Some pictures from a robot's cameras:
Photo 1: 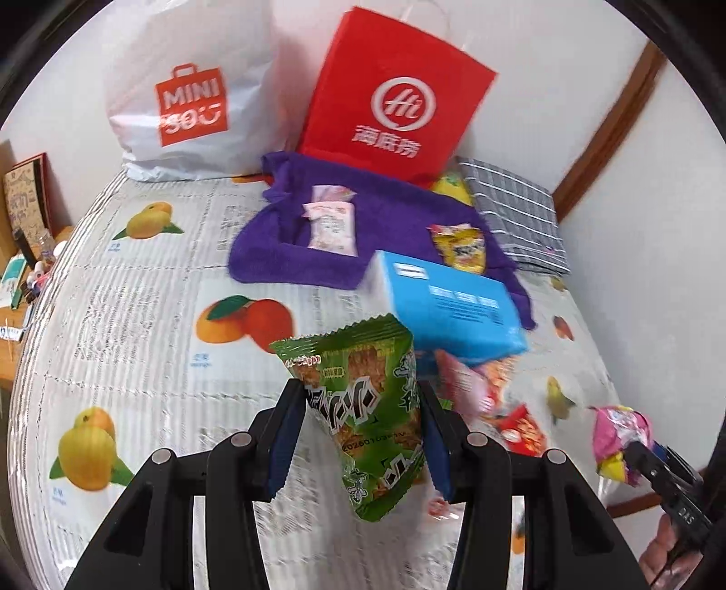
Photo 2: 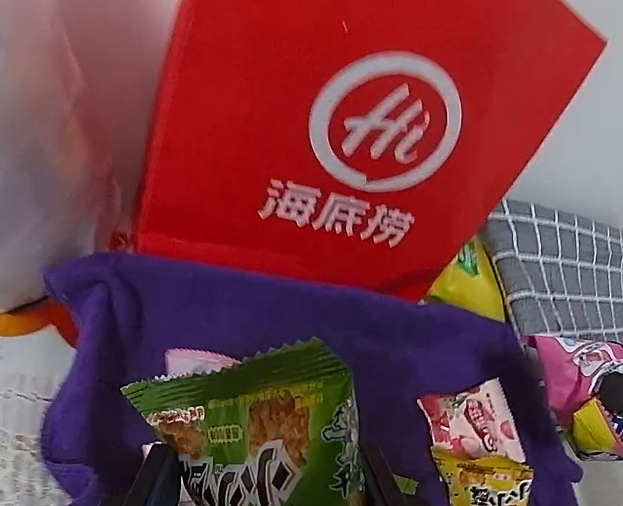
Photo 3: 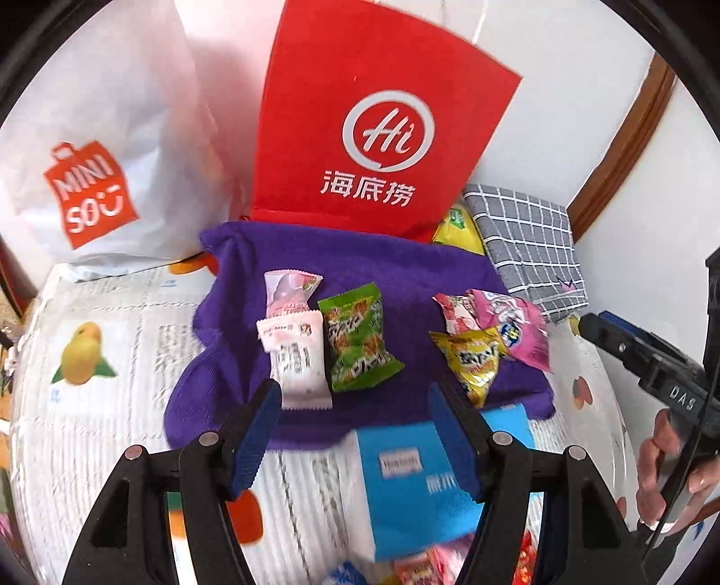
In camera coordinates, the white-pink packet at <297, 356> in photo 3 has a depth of 20cm.
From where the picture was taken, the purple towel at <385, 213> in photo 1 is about 38cm away.
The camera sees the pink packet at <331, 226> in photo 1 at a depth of 28cm.
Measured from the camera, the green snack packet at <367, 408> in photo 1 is 9cm away.
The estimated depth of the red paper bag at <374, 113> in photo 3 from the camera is 19cm.
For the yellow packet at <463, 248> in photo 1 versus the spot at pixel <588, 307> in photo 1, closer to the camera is the yellow packet at <463, 248> in photo 1.
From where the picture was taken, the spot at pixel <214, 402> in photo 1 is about 17cm away.
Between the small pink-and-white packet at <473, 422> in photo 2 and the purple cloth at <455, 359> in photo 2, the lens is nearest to the small pink-and-white packet.
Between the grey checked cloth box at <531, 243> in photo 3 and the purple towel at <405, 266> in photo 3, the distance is 27cm.
